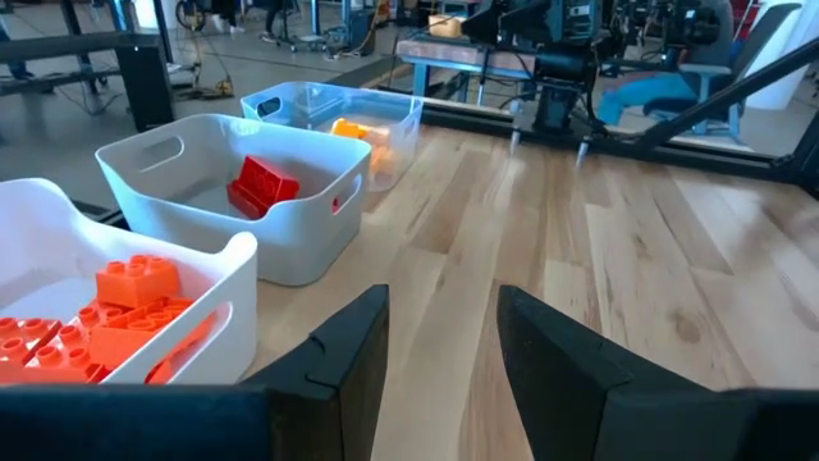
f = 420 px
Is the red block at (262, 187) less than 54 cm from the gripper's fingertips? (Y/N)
Y.
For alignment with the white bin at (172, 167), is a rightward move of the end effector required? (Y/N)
N.
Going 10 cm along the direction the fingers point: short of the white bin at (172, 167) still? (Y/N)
Y.
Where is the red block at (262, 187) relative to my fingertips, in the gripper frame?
14.8 cm left, 3.4 cm down and 27.4 cm forward.
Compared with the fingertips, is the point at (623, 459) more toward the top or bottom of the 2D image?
Bottom.
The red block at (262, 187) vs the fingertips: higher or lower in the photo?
Higher.
